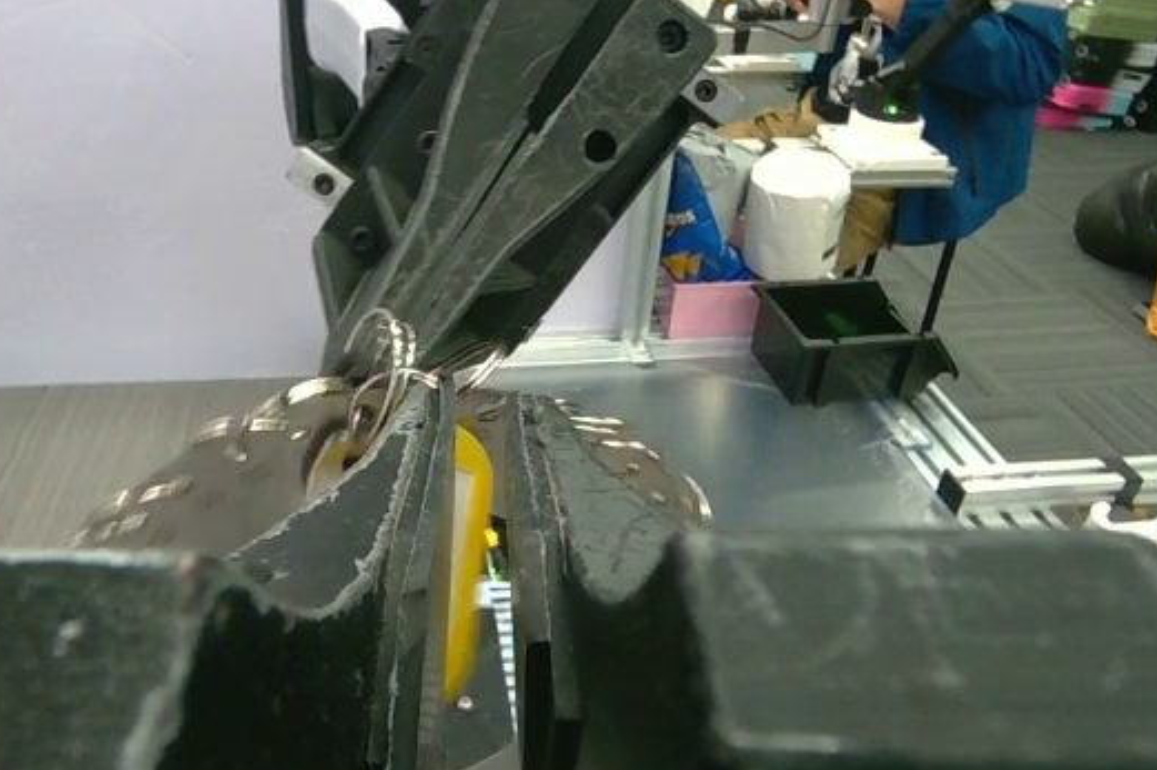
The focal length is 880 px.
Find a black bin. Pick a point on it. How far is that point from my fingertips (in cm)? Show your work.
Where the fingertips would meet: pixel (483, 411), depth: about 14.9 cm
Black bin: pixel (847, 342), depth: about 81.1 cm
Forward = object depth - fingertip depth = 81.1 - 14.9 = 66.2 cm
Right of the fingertips: about 32.4 cm
Down from the fingertips: about 1.8 cm
Total distance = sqrt(forward^2 + right^2 + down^2) = sqrt(66.2^2 + 32.4^2 + 1.8^2) = 73.7 cm
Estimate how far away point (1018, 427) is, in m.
2.12
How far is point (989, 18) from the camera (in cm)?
122.3
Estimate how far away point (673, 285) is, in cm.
91.5
